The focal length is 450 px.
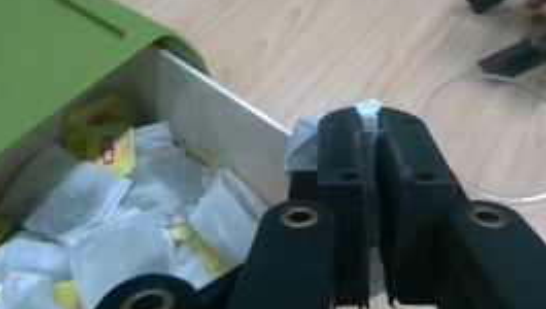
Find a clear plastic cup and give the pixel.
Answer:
(501, 136)

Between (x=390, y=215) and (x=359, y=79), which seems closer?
(x=390, y=215)

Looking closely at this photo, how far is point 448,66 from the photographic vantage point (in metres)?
0.334

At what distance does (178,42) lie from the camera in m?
0.186

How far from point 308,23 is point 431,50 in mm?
106

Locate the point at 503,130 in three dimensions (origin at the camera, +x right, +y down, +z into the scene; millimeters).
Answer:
(163, -16, 298)

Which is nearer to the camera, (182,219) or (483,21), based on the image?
(182,219)

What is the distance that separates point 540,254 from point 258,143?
0.139 meters

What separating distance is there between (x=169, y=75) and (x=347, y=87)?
16.2 centimetres

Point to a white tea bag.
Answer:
[312,141]

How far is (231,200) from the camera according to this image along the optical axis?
0.215m

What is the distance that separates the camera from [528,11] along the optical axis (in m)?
0.363

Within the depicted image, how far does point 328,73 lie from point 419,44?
82 millimetres

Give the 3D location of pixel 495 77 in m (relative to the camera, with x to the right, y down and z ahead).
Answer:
(0.172, -0.060, 0.326)

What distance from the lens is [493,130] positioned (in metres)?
0.298

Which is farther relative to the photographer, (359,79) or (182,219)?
(359,79)

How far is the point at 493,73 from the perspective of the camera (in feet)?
1.028

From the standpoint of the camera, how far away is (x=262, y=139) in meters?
0.186

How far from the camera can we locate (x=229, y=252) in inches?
8.20
